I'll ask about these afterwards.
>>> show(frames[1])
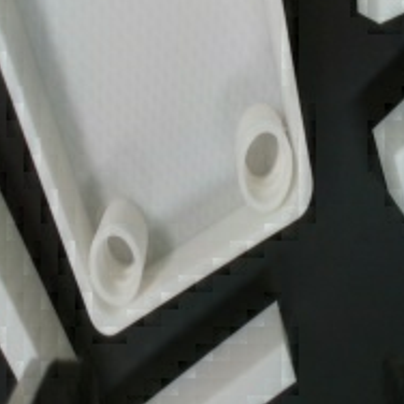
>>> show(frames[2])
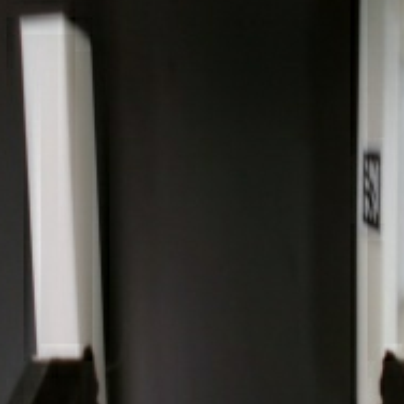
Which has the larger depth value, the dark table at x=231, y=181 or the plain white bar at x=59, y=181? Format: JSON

{"value": "dark table"}

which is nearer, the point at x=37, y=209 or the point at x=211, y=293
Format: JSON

{"value": "point at x=37, y=209"}

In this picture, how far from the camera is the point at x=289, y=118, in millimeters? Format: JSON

{"value_mm": 179}

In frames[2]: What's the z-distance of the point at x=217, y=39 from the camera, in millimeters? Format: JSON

{"value_mm": 181}

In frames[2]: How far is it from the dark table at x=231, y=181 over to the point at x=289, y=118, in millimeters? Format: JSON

{"value_mm": 36}

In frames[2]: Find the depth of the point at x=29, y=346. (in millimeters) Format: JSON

{"value_mm": 198}

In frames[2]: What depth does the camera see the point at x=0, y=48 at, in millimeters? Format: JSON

{"value_mm": 192}

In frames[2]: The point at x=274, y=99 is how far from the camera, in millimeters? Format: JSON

{"value_mm": 179}

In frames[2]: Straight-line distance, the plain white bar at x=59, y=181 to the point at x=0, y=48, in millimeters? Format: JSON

{"value_mm": 70}

